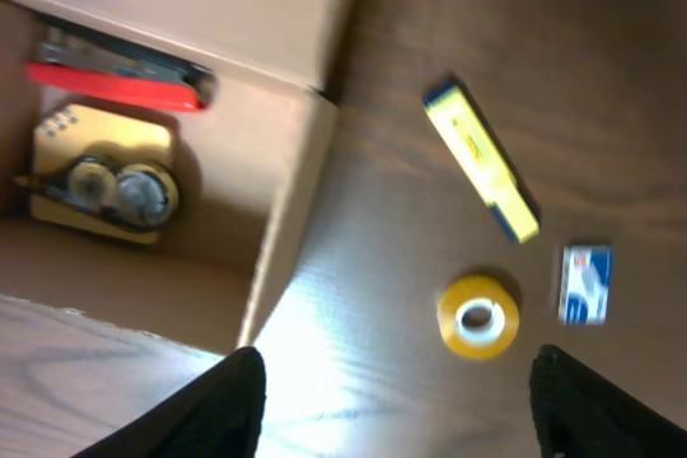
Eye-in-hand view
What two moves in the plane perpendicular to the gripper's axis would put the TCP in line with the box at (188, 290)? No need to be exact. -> The sideways and vertical offset from the gripper's axis to the box at (188, 290) is 12cm to the left and 7cm down.
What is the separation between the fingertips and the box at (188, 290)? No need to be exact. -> The box at (188, 290) is located 20cm from the end effector's fingertips.
